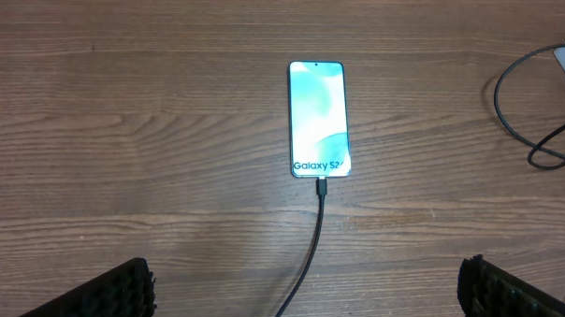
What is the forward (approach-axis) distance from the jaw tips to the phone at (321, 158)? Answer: About 28.2 centimetres.
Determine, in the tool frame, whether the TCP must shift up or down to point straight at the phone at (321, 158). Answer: Down.
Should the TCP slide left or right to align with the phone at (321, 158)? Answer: Right.
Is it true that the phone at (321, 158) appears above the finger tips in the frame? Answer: Yes.
